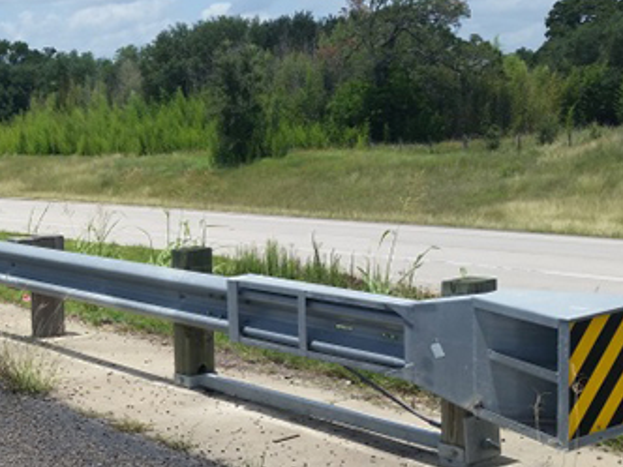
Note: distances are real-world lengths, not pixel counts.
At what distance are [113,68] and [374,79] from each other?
23.6 meters

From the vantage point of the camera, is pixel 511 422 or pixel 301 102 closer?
pixel 511 422

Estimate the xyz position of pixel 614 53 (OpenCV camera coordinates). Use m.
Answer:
(15.65, -9.31, 70.72)

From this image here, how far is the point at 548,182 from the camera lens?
1338 inches

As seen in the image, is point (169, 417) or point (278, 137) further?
point (278, 137)

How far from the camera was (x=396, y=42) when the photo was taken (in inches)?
2284

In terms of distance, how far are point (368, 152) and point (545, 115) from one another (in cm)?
1640

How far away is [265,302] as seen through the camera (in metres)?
7.81

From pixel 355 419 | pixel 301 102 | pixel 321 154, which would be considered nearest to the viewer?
pixel 355 419

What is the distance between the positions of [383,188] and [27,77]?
4330 cm

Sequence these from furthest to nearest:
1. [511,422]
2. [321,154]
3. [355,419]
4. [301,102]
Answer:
[301,102], [321,154], [355,419], [511,422]

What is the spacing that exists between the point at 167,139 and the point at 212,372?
4565 centimetres

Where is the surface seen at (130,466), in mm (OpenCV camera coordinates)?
(-923, 1188, 6708)

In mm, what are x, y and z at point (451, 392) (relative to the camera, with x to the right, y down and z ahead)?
(670, 767, 6423)

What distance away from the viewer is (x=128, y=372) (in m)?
9.18

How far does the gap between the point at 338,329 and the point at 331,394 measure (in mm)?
1284

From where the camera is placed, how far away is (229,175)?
44.7 metres

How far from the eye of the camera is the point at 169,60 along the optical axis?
66.3 m

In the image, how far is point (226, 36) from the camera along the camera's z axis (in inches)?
2743

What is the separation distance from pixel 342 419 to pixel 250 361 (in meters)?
2.45

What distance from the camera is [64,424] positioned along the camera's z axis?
24.9ft

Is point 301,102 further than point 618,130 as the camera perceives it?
Yes

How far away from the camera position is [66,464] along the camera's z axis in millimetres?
6757
